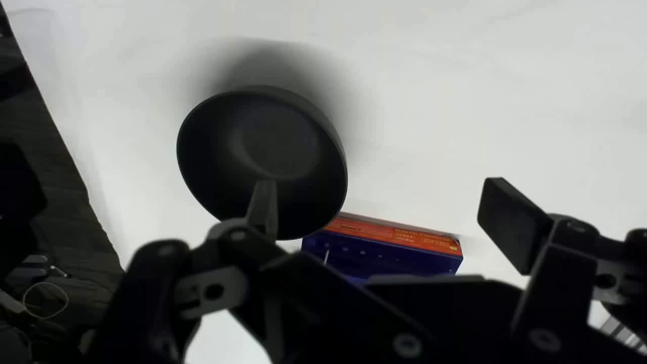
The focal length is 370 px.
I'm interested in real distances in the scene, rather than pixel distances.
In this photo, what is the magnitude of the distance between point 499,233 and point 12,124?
198.9 centimetres

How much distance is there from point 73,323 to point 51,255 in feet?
1.937

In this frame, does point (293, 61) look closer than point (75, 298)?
Yes

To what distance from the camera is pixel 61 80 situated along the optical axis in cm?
40.8

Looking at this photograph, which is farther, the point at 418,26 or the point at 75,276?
the point at 75,276

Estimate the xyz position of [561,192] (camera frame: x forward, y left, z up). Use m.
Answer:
(0.387, -0.246, -0.009)

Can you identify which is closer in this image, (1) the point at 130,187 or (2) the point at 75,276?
(1) the point at 130,187

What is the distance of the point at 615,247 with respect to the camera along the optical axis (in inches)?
4.38

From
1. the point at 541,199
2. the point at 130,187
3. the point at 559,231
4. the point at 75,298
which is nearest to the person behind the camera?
the point at 559,231

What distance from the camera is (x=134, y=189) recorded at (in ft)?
1.587

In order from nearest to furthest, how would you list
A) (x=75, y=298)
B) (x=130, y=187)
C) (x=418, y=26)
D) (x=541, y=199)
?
(x=418, y=26) → (x=541, y=199) → (x=130, y=187) → (x=75, y=298)

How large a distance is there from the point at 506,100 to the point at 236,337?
1.770 feet

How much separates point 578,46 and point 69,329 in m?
2.923

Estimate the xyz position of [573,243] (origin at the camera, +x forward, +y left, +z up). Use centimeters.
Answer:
(10.6, -7.1, -1.7)

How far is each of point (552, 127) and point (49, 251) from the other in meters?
2.370

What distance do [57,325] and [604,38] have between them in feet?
9.753

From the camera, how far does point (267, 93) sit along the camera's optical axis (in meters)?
0.317

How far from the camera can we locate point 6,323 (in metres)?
2.296

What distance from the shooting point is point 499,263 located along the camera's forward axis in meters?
0.451

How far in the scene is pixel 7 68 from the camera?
1393mm

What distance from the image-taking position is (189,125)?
0.351m

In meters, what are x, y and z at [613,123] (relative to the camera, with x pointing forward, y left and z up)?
(0.343, -0.266, 0.056)

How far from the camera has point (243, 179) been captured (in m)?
0.429
